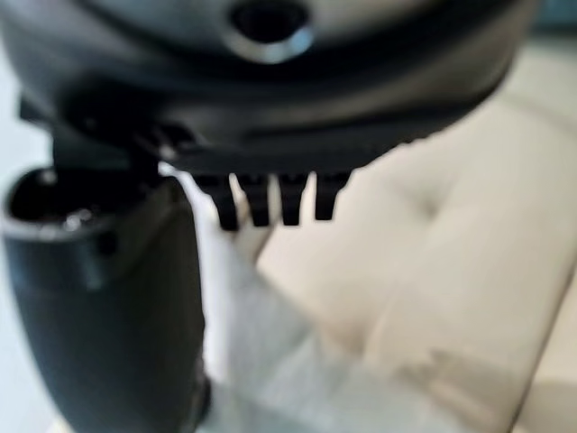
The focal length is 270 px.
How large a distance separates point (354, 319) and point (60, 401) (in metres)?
0.34

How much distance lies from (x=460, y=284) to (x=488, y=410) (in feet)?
0.45

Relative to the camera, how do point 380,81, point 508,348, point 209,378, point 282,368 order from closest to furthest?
point 380,81
point 209,378
point 282,368
point 508,348

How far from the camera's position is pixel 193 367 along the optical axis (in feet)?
0.31

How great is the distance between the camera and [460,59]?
0.165 feet

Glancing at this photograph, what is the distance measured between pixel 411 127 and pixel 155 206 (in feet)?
0.21

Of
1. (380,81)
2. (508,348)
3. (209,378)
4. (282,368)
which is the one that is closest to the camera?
(380,81)

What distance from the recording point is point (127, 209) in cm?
6.5

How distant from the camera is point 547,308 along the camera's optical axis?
0.32m

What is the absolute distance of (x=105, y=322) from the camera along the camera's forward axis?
0.07 m

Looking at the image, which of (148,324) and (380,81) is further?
(148,324)

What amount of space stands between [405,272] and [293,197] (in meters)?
0.30

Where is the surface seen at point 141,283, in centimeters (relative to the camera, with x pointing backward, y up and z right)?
(-7.1, -1.5, -3.8)

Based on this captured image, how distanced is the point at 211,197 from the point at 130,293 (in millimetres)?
64

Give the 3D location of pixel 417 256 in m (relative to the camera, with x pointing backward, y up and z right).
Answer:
(-0.372, -0.042, 0.178)

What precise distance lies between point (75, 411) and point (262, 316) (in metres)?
0.15

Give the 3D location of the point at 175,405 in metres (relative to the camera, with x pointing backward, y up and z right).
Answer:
(-0.091, -0.060, -0.038)

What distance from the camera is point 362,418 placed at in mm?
215

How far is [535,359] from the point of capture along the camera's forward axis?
306 mm

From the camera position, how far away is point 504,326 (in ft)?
1.04

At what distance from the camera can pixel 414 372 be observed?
0.33 m

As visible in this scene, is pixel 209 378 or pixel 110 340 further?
pixel 209 378

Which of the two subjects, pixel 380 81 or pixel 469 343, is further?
pixel 469 343
